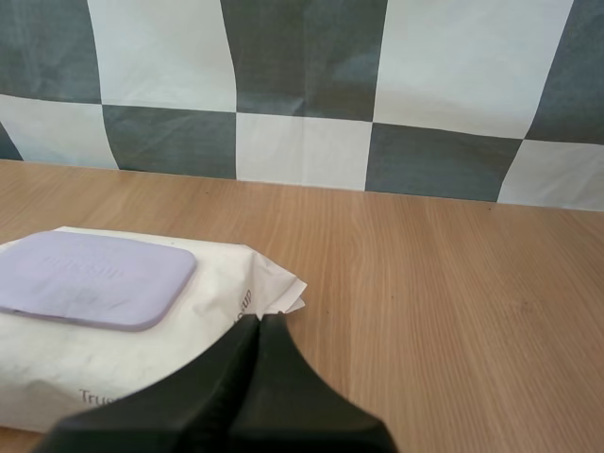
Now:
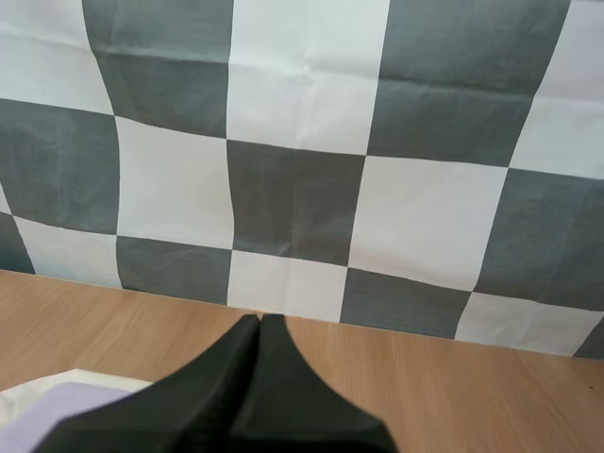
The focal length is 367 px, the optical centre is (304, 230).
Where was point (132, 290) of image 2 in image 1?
[130, 170]
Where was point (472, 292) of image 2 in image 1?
[523, 139]
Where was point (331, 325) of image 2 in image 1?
[356, 194]
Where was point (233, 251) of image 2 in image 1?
[238, 114]
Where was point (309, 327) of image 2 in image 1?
[330, 197]
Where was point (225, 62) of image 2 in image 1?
out of view
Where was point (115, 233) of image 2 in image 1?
[100, 102]
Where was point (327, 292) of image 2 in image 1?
[350, 155]
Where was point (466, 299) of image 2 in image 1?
[515, 150]
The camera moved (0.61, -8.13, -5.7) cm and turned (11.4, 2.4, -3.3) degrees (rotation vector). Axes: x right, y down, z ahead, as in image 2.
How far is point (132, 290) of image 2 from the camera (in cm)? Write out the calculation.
Match in image 1: (130, 170)
Lens distortion: small
Corrected for the turn = (130, 170) rotated by (-11.4, -2.4, 3.3) degrees = (115, 233)
Parallax in y = 233 - 290 = -57 px
Pixels from centre = 233 - 230 = 3 px
Depth = (focal length * move down - pixels from centre * move ahead) / parallax = (367 * (-8.13) - 3 * (-5.7)) / (-57) = (-2983.71 - (-17.1)) / (-57) = -2966.61 / (-57) = 52.0 cm
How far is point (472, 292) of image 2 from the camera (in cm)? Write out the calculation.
Match in image 1: (523, 139)
Lens distortion: small
Corrected for the turn = (523, 139) rotated by (-11.4, -2.4, 3.3) degrees = (500, 227)
Parallax in y = 227 - 292 = -65 px
Pixels from centre = 227 - 230 = -3 px
Depth = (focal length * move down - pixels from centre * move ahead) / parallax = (367 * (-8.13) - (-3) * (-5.7)) / (-65) = (-2983.71 - 17.1) / (-65) = -3000.81 / (-65) = 46.2 cm
